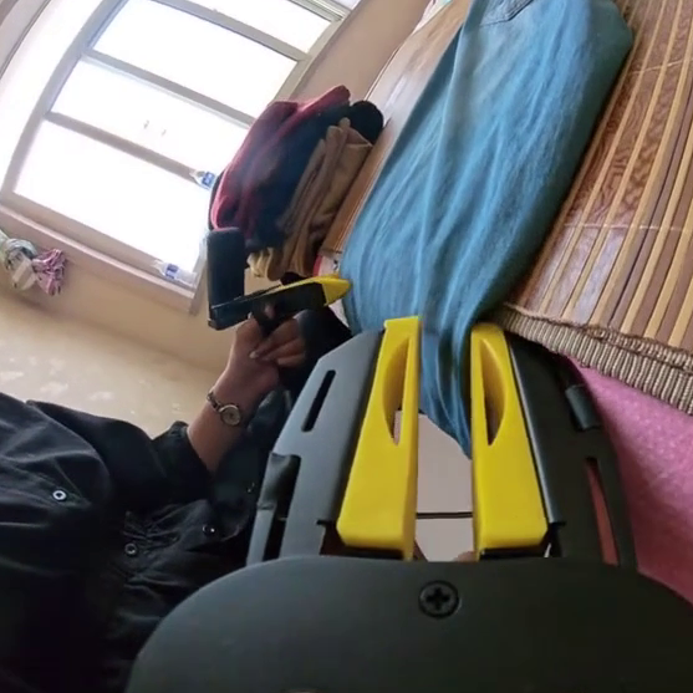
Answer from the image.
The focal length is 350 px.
How much farther the surface at (398, 31) is than the surface at (159, 553) from the camera: 97.8cm.
The camera sees the surface at (350, 71) at a depth of 136.5cm.
Looking through the camera, the surface at (386, 488) is about 6.9cm away.
Straight-line distance, the surface at (350, 71) to the surface at (398, 31): 34.1cm.
Measured from the camera, the surface at (353, 112) is 53.6cm away.
The surface at (198, 546) lies at roughly 32.1cm from the camera.
From the viewpoint of this photo, the surface at (548, 142) is 11.5cm away.
